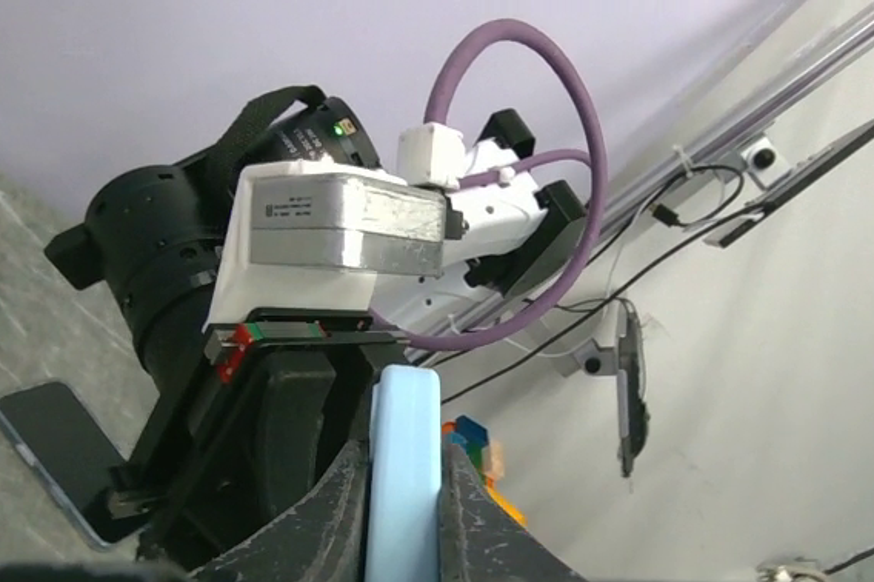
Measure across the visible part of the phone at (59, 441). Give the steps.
Actual size ≈ 14.4 cm
Endpoints: (22, 390), (128, 534)
Size in pixels = √((128 − 22)² + (534 − 390)²) = 179 px
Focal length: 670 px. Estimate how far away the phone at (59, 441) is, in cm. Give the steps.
Distance = focal length × actual size / size in pixels = 670 × 14.4 / 179 = 53.9 cm
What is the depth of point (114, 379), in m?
0.630
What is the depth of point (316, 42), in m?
0.664
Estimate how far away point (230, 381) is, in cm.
19.6
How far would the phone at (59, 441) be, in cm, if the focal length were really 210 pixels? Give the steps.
Distance = focal length × actual size / size in pixels = 210 × 14.4 / 179 = 16.9 cm
